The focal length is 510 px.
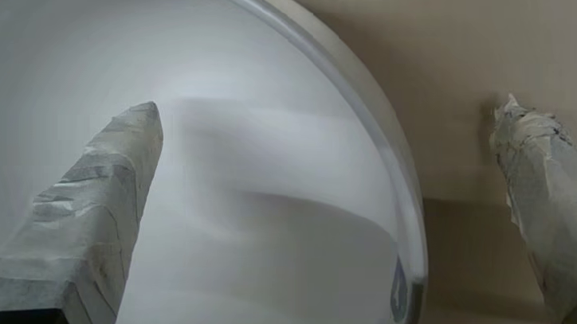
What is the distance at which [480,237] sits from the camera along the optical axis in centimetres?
14.9

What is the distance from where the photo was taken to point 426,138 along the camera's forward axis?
0.464 ft

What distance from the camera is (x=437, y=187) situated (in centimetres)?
14.7

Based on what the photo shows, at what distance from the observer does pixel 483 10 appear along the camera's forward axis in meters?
0.124

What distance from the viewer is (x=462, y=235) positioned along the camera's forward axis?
15.0cm

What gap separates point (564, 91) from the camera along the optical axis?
0.126 metres

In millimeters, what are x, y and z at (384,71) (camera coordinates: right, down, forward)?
(26, -24, 138)

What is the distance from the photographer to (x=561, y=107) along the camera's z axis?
0.420 feet

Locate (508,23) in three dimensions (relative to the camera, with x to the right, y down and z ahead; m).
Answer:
(0.054, -0.034, 0.124)

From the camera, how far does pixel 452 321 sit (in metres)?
0.162

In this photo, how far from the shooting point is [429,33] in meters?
0.130

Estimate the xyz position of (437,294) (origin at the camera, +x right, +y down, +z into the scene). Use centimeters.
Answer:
(4.6, 4.1, 16.0)
